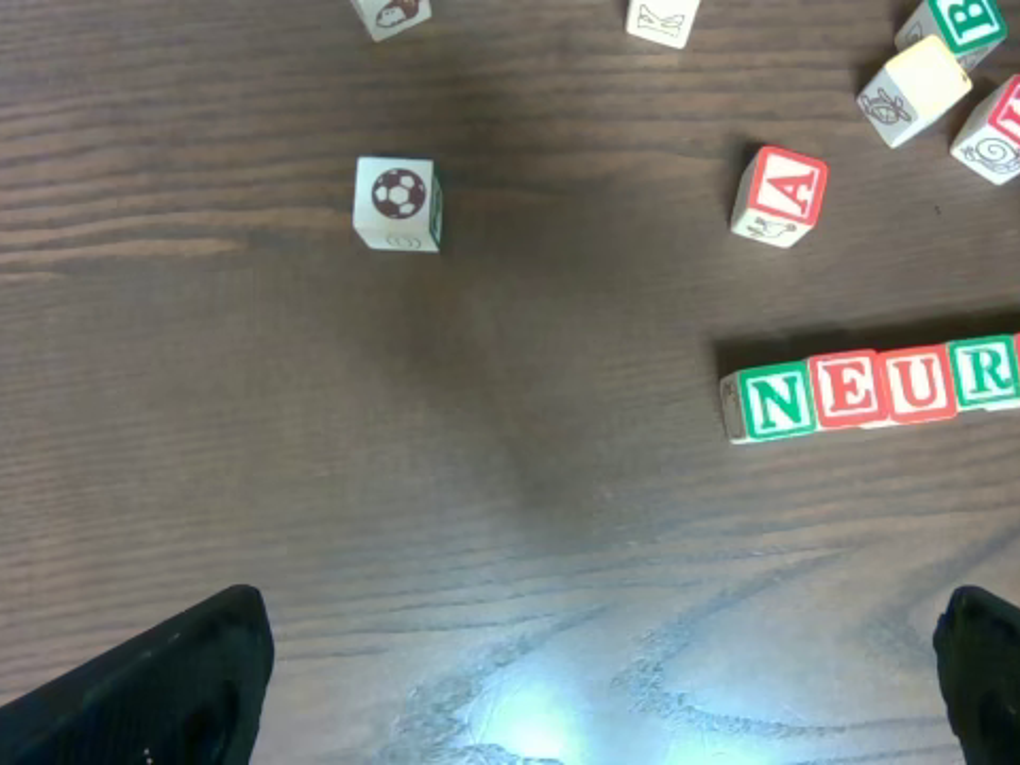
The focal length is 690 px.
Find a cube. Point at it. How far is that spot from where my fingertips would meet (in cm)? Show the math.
Where the fingertips would meet: at (593, 626), depth ≈ 9.5 cm
Cube: at (921, 83), depth ≈ 29.4 cm
Forward = object depth − fingertip depth = 29.4 − 9.5 = 19.9 cm
Right of the fingertips ≈ 13.9 cm
Down from the fingertips ≈ -16.2 cm
Straight-line distance = √(forward² + right² + down²) = √(19.9² + 13.9² + (-16.2)²) = 29.2 cm
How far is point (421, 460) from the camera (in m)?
0.292
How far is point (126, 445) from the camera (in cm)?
28.4
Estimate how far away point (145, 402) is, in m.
0.286
